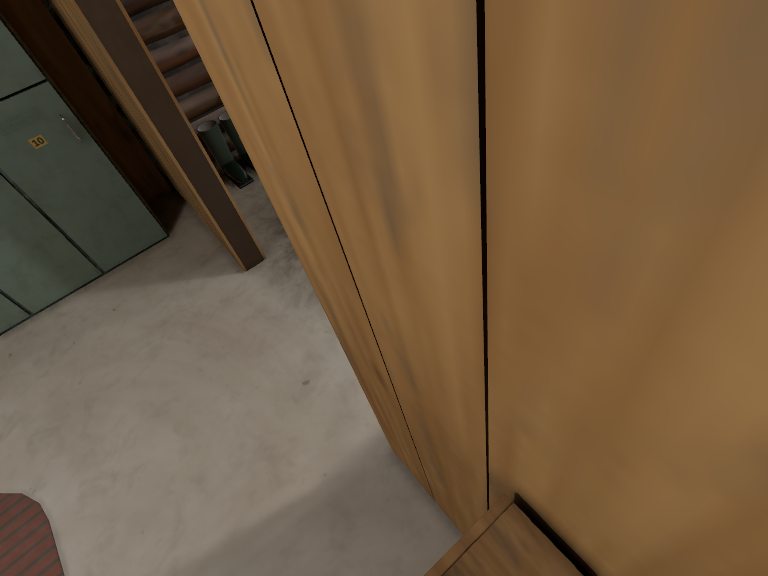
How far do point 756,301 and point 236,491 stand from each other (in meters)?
1.51

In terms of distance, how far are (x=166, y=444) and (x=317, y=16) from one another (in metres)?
1.64

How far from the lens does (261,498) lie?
134.7 cm

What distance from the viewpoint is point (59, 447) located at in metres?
1.60

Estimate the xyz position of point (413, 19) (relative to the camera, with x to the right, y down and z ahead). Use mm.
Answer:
(12, -110, 178)

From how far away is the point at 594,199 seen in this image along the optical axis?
0.518ft

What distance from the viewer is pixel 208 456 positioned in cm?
147.0

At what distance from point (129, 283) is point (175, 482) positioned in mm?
1111

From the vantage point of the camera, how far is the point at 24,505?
147.3 cm

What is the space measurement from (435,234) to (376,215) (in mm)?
74

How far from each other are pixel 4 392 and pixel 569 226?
2393 mm

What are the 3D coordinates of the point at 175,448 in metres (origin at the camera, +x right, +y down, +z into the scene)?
(-0.726, 0.559, 1.512)

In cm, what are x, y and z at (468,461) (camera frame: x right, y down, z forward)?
(11.4, 23.3, 58.4)

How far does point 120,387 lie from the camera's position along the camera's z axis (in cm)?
172.7

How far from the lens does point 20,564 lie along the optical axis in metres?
1.35

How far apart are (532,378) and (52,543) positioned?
1.75 metres

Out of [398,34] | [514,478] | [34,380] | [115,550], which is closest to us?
[398,34]

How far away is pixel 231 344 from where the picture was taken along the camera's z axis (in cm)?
176.2

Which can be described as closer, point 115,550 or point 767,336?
point 767,336

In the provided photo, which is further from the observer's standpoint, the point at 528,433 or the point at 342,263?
the point at 342,263

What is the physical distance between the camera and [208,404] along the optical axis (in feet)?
5.25

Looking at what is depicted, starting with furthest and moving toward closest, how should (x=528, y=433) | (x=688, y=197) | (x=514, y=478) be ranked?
(x=514, y=478)
(x=528, y=433)
(x=688, y=197)
